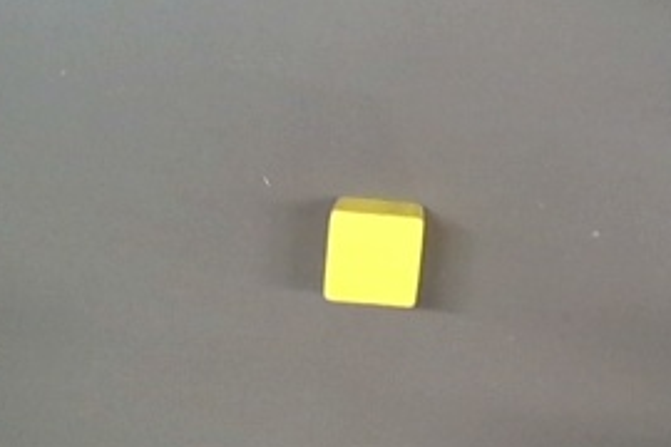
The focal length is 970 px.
The real-world width of the yellow block is close to 5 cm.
The depth of the yellow block is 51 cm.
